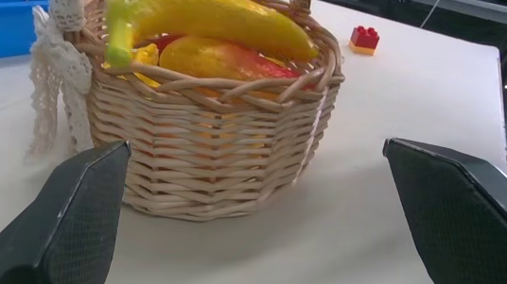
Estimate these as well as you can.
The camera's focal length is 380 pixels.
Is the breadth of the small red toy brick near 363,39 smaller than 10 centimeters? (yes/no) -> Yes
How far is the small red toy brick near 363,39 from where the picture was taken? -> 55.4 centimeters or so.
